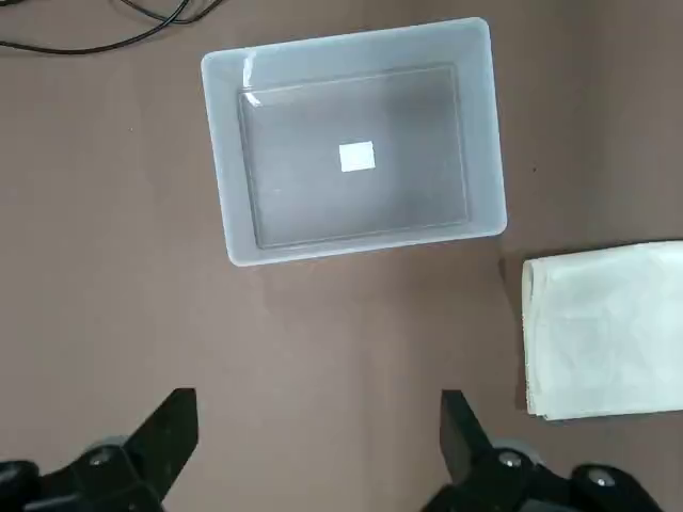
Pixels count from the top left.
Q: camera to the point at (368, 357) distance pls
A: around 588 millimetres
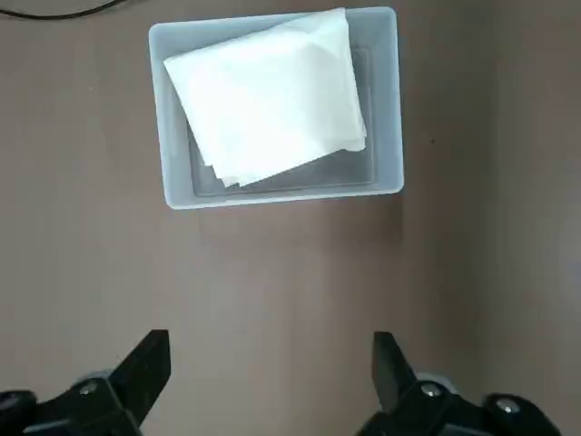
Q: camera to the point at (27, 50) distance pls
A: around 552 millimetres
